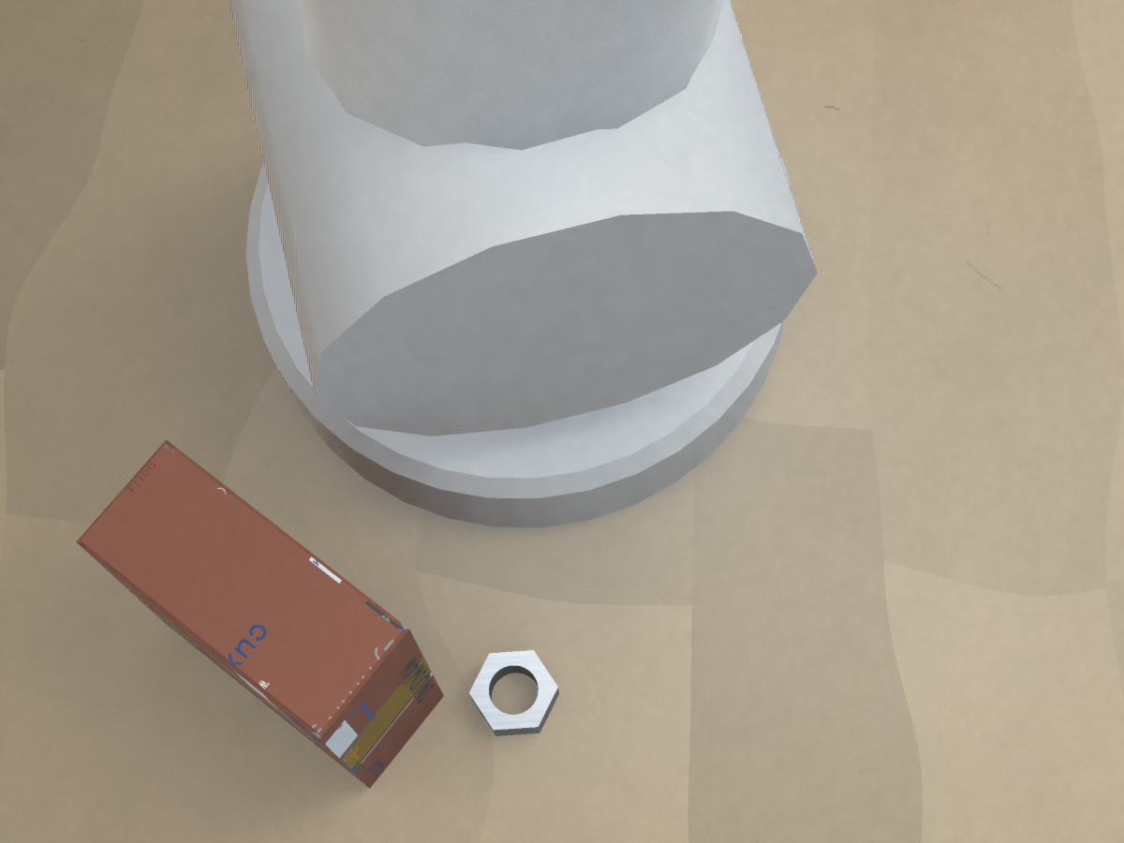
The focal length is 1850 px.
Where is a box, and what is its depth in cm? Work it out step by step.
Position in the image: (266, 612)
Edge pixels: (221, 667), (312, 554)
Apparent size = √((312 - 221)² + (667 - 554)²) = 145 px
Actual size ≈ 3.1 cm
Depth = focal length · actual size / apparent size = 1850 · 3.1 / 145 = 39.6 cm
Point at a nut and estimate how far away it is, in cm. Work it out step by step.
Position in the image: (506, 667)
Edge pixels: (470, 696), (558, 690)
Apparent size = √((558 - 470)² + (696 - 690)²) = 88 px
Actual size ≈ 2.2 cm
Depth = focal length · actual size / apparent size = 1850 · 2.2 / 88 = 46.3 cm
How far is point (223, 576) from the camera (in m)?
0.40
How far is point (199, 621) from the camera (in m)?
0.40
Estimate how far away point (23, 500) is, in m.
0.49
